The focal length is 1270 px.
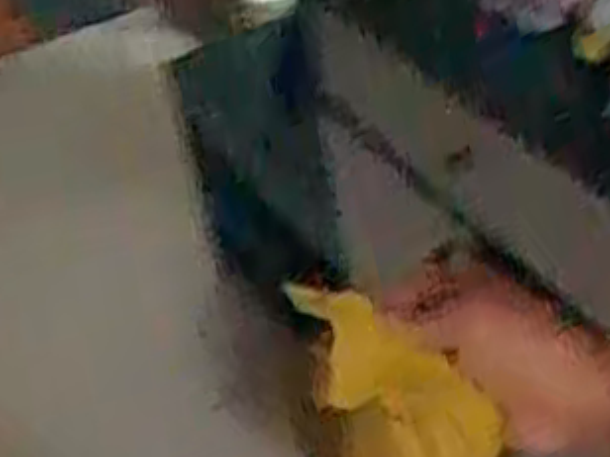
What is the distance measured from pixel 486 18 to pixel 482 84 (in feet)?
0.20

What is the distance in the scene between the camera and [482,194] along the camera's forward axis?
1.21 meters

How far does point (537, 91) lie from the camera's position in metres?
1.22

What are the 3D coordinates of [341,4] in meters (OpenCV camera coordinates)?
(0.037, -0.224, 1.274)

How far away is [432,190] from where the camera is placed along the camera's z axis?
1.21 meters

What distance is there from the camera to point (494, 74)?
120.3cm

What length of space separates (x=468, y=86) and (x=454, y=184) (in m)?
0.10

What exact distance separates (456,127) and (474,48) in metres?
0.08

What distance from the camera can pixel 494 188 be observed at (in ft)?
3.99

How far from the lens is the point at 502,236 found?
1.22m

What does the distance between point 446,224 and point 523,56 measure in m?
0.18

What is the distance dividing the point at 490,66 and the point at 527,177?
4.47 inches

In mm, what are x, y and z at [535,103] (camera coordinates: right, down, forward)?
(222, -120, 1217)

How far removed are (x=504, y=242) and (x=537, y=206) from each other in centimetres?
5.1

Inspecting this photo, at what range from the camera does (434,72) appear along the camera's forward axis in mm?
1183

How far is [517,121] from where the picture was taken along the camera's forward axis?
3.971 ft

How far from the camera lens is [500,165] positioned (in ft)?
3.99

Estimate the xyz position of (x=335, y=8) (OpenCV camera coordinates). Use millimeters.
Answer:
(31, -220, 1272)
